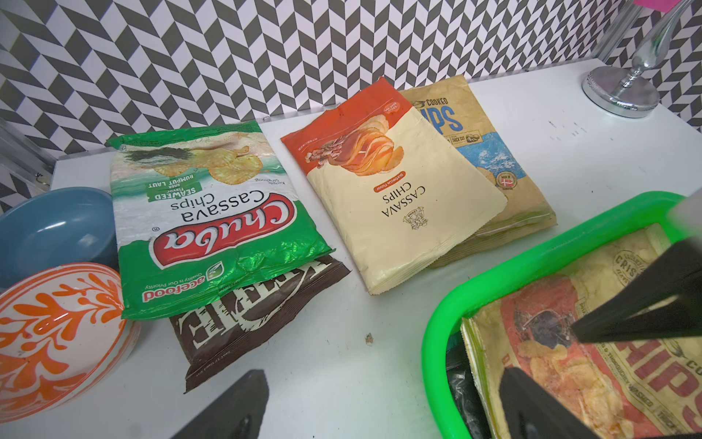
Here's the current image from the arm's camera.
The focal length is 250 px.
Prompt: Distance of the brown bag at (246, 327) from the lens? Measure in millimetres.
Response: around 243 millimetres

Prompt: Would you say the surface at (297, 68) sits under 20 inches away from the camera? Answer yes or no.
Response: yes

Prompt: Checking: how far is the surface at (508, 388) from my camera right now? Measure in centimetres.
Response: around 9.0 centimetres

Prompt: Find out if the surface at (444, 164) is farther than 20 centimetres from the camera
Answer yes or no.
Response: yes

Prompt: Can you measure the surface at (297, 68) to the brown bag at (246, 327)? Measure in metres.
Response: around 0.383 metres

